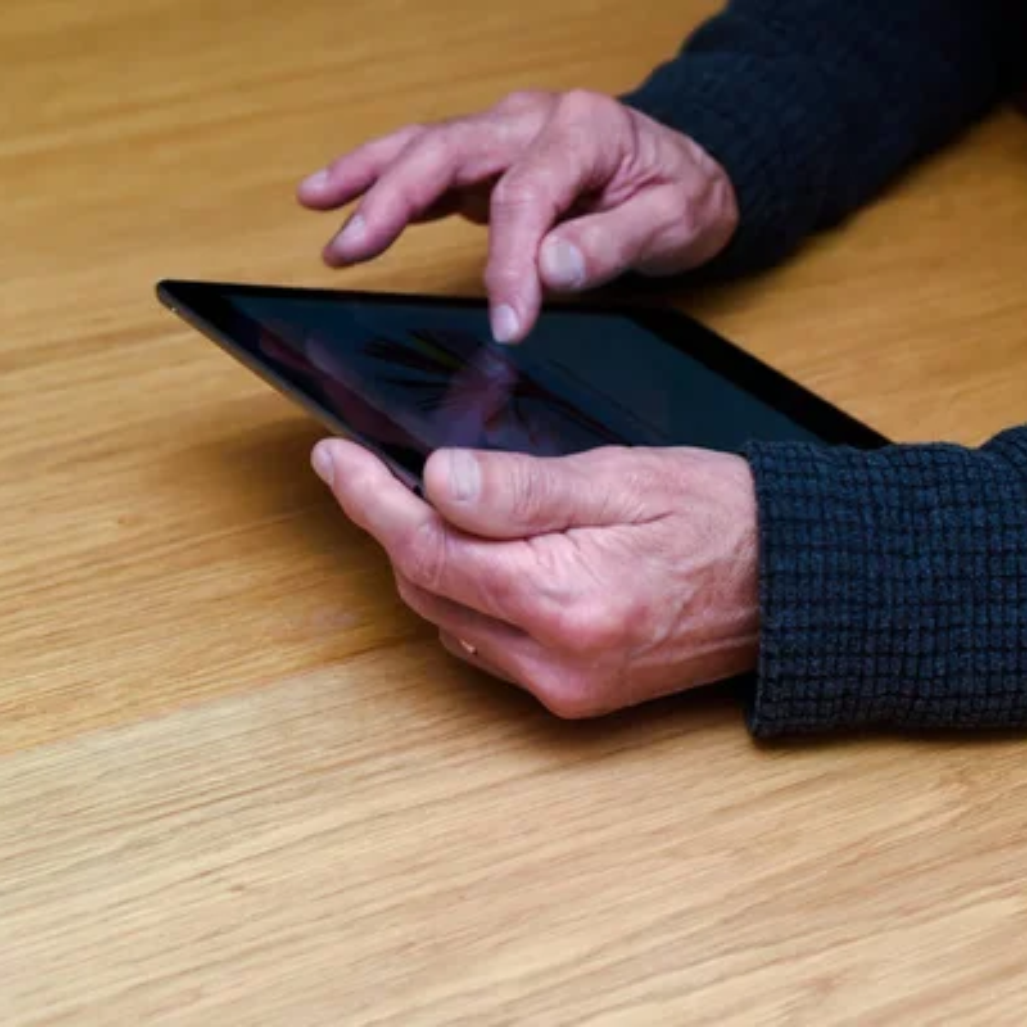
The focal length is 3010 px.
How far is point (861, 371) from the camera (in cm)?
110.6
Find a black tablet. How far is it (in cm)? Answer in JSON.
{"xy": [507, 386], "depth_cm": 99.4}
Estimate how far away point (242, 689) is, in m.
0.929
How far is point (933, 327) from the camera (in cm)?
113.7
